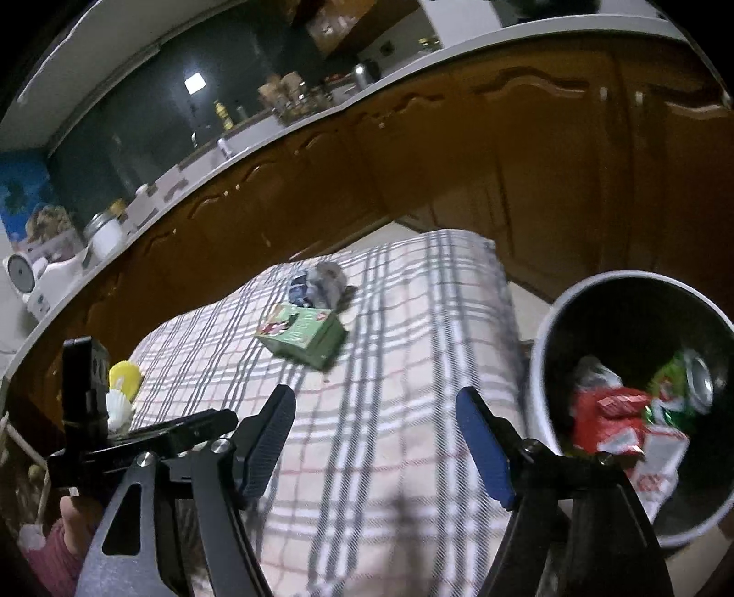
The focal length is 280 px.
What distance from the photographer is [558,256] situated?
0.59 metres

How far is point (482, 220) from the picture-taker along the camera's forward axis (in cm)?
81.5

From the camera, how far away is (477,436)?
0.295ft

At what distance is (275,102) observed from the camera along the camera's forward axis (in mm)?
1250

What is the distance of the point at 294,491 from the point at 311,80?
1.96 metres

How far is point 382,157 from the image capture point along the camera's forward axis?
3.693ft

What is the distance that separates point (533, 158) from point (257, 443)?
2.271ft

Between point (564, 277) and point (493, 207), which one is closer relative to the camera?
point (564, 277)

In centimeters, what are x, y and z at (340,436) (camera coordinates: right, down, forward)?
(-2.2, 8.3, 18.4)

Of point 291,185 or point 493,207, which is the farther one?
point 291,185

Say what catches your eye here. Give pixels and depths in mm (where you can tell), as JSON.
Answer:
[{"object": "green can", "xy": [688, 381]}, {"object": "crumpled bluish-grey wrapper", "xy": [321, 283], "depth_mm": 280}, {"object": "pale countertop", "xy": [257, 143]}, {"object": "plaid tablecloth", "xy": [413, 322], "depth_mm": 230}, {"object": "white-rimmed bin", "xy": [642, 391]}, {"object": "green carton", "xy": [303, 338], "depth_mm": 237}]

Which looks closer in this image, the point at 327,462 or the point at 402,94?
the point at 327,462

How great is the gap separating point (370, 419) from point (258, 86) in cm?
208.1

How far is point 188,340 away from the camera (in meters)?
0.41

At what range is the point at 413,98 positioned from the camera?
681 millimetres

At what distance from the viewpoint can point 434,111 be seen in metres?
0.66

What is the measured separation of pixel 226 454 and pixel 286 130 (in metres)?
1.44

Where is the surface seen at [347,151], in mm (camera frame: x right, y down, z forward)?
(-123, -840, 1264)
